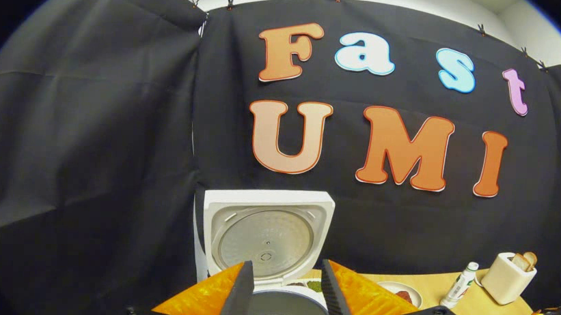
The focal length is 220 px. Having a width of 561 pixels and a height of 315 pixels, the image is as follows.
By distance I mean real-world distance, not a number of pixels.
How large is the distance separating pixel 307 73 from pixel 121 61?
0.691 m

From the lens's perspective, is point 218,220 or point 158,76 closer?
point 218,220

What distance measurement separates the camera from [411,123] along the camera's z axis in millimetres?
670

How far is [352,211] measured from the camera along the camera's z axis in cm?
73.9

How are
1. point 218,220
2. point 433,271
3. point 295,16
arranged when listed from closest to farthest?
point 218,220
point 433,271
point 295,16

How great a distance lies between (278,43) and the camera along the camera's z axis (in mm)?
834

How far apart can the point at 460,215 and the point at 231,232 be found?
83.0cm

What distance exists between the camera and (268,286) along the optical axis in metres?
0.430

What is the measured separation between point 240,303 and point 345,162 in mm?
709

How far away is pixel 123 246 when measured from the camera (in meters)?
0.521

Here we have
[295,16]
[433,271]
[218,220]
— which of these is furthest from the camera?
[295,16]

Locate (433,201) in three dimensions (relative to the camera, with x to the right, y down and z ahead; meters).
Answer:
(0.565, 0.171, 0.647)

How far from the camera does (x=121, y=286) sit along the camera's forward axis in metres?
0.458

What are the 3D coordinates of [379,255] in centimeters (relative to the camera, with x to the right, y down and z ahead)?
(38.8, 42.7, 70.7)

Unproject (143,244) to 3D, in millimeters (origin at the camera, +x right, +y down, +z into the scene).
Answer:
(-498, 341, 612)

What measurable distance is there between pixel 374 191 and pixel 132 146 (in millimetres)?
851

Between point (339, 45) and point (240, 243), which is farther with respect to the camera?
point (339, 45)

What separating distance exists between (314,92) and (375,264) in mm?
806

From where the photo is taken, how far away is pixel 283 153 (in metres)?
0.841

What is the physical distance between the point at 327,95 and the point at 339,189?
15.84 inches

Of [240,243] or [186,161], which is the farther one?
[186,161]

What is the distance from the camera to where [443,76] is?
602 mm

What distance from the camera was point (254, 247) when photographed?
0.387m
